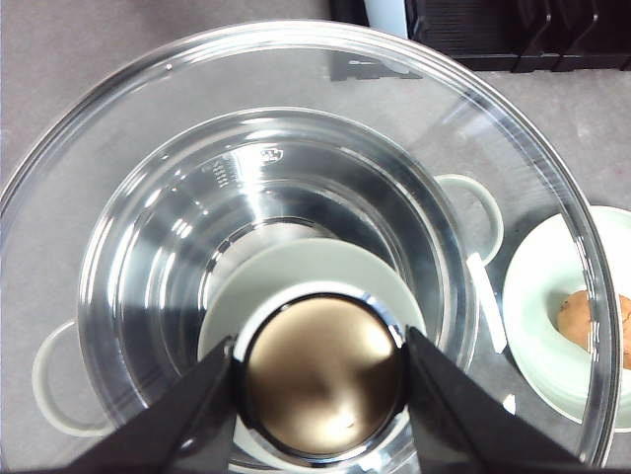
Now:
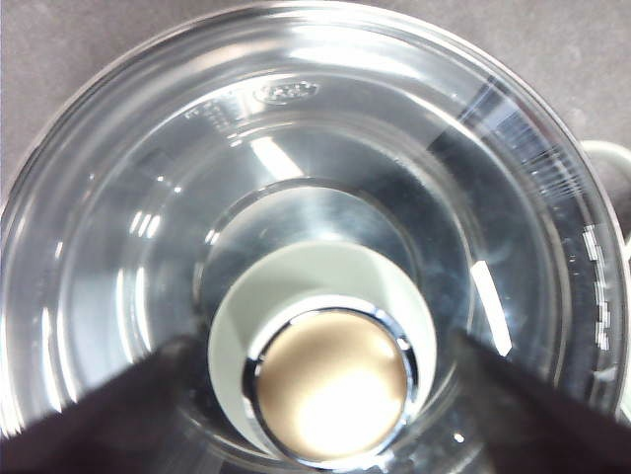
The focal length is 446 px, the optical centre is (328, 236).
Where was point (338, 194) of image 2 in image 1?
[301, 225]
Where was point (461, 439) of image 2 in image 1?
hidden
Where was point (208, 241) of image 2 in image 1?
[211, 260]
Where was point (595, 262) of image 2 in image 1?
[454, 241]
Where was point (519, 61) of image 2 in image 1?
[424, 141]
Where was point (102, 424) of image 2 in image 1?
on the gripper
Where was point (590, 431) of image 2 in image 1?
on the gripper
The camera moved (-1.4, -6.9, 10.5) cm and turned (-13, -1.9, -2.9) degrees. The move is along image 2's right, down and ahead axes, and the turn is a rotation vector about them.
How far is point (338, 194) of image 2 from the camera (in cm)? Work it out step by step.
Same point in image 1: (301, 225)
Lens distortion: small
Corrected for the turn = (301, 225) rotated by (13, 1.9, 2.9) degrees = (318, 120)
Shift in y = 120 - 194 = -74 px
Pixels from centre = 120 - 236 = -116 px
Depth = (focal length × move down - pixels from centre × move ahead) / shift = (446 × (-6.9) - (-116) × 10.5) / (-74) = (-3077.4 - (-1218)) / (-74) = -1859.4 / (-74) = 25.1 cm
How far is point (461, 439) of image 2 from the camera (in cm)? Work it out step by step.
Same point in image 1: hidden, so can't triangulate
Estimated depth ≈ 21.9 cm
